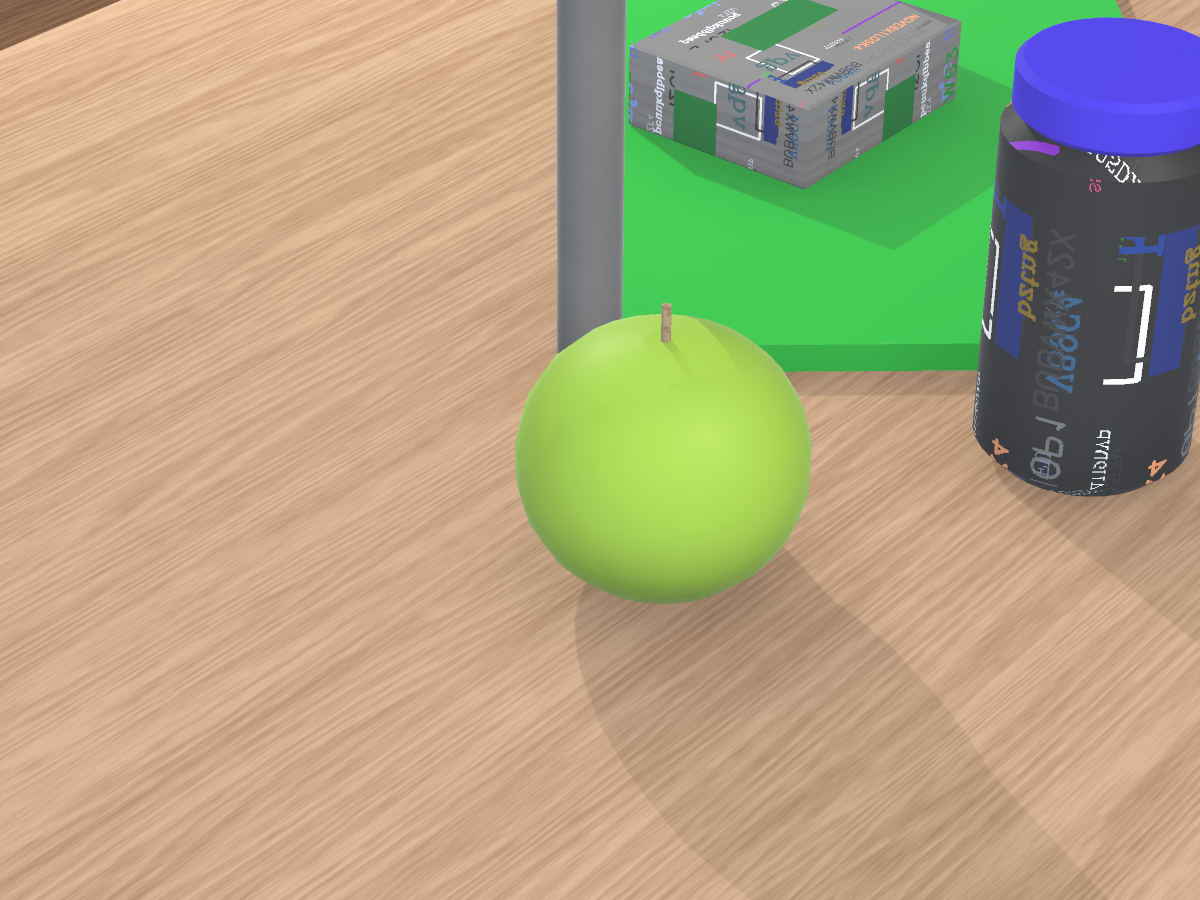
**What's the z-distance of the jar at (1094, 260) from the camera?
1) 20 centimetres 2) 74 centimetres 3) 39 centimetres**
2

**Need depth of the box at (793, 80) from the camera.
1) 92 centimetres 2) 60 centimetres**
1

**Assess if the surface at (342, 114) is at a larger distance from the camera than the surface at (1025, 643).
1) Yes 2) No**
1

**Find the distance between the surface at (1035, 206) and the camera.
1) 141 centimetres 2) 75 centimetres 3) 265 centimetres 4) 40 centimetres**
2

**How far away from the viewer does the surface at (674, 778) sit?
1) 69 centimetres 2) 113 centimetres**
1

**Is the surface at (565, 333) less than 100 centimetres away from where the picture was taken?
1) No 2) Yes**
2

